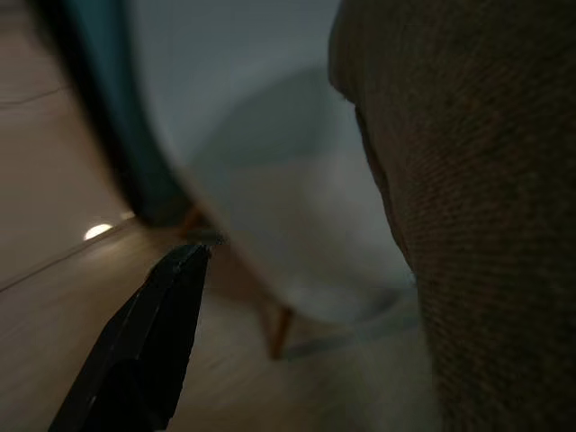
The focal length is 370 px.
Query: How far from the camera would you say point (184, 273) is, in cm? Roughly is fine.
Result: approx. 9 cm
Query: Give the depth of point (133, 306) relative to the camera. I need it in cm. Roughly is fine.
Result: approx. 8 cm
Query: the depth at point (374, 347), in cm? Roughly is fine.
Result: approx. 87 cm
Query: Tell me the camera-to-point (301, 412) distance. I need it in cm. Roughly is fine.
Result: approx. 81 cm
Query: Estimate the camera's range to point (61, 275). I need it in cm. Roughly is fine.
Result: approx. 83 cm
